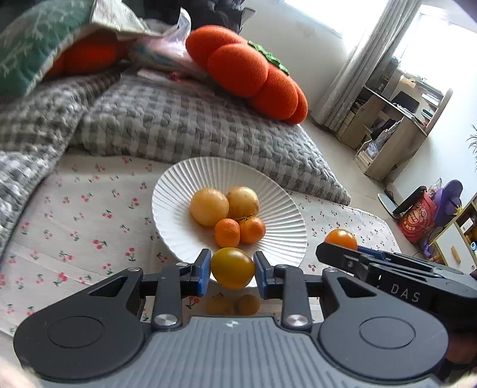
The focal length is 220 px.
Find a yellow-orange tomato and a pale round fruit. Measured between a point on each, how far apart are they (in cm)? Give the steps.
Yellow-orange tomato: pixel (342, 237), depth ≈ 17.9 cm
Pale round fruit: pixel (209, 205), depth ≈ 27.2 cm
Difference in the image plane ≈ 12.8 cm
Depth difference = 27.2 - 17.9 = 9.3 cm
Distance = sqrt(difference in the image plane^2 + depth difference^2) = sqrt(12.8^2 + 9.3^2) = 15.8 cm
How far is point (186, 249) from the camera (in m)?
0.231
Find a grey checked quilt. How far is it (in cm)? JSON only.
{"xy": [113, 115], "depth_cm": 30.4}
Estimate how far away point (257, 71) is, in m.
0.390
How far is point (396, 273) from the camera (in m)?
0.098
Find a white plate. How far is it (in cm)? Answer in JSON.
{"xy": [283, 243], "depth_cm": 29.4}
